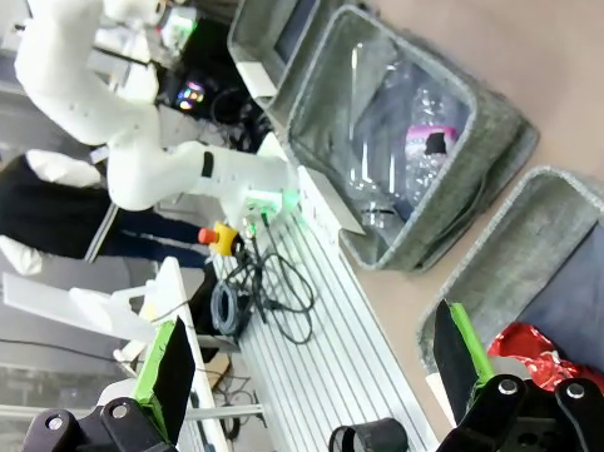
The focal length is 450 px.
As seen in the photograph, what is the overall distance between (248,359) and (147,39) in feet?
5.17

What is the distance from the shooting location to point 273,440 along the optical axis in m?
0.81

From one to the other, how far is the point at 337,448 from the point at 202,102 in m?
1.91

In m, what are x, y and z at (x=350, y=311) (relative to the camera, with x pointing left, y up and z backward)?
(-0.081, -0.143, -0.752)

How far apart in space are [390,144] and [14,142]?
408.1 centimetres

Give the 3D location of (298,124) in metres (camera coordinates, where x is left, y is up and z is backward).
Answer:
(0.004, 0.142, -0.625)

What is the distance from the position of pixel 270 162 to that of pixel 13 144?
11.826 ft

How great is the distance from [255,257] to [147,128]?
1.227 feet

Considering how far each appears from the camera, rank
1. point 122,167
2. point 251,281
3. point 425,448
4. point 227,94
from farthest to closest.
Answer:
1. point 227,94
2. point 251,281
3. point 122,167
4. point 425,448

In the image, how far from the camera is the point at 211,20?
171.7 cm

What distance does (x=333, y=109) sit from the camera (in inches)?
24.29

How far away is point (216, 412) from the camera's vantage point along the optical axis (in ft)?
2.70

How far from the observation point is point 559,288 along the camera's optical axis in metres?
0.38

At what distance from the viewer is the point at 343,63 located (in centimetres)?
57.5

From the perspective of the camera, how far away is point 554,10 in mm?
401

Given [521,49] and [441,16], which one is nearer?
[521,49]

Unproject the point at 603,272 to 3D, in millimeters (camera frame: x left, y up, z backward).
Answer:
(-267, -43, -342)

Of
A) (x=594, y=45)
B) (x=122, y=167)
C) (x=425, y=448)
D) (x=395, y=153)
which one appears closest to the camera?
(x=594, y=45)

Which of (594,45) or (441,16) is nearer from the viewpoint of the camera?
(594,45)

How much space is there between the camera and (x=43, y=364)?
8.296 feet

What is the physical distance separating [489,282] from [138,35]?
1.96 meters

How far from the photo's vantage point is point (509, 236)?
367 mm

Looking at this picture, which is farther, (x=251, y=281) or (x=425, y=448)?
(x=251, y=281)
